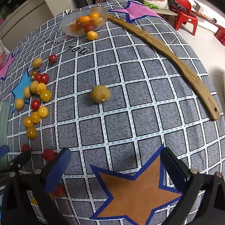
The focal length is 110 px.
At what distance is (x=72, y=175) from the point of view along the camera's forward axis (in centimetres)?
13.3

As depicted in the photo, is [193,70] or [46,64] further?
[46,64]

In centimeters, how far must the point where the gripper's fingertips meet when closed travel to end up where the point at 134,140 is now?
2.9

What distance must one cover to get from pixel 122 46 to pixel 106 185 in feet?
0.800

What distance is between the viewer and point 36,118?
0.496 ft

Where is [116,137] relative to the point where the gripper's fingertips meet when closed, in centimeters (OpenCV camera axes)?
(0.1, -1.0, 1.5)

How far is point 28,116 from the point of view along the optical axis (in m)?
0.172

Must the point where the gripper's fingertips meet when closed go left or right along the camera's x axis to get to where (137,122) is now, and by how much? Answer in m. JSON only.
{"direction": "right", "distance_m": 0.029}

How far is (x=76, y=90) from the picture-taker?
0.168 meters

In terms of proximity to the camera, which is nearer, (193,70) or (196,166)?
(196,166)

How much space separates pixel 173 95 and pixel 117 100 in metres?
0.087

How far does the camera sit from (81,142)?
0.145 meters

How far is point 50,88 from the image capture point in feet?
0.587

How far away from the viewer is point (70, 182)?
0.131m

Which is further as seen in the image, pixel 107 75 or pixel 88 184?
pixel 107 75

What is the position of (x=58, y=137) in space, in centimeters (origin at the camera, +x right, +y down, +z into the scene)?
(-8.7, 3.8, 15.1)

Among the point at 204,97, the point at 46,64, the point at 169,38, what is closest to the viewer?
the point at 204,97

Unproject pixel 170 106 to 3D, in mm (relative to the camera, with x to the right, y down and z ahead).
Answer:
(87, -10, 143)

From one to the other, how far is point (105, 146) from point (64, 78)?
143 millimetres

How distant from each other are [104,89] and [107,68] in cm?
5.4

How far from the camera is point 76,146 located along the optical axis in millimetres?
145

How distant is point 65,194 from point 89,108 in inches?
5.96

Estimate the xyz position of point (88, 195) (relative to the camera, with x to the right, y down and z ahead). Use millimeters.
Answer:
(-37, 125, 122)

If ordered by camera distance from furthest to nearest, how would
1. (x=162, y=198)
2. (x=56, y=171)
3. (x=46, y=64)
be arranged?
(x=46, y=64), (x=162, y=198), (x=56, y=171)

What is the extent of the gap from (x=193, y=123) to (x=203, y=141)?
0.037 metres

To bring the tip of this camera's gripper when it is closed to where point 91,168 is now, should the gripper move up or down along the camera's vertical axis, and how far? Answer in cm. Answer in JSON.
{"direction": "down", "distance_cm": 3.6}

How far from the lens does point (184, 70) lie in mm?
148
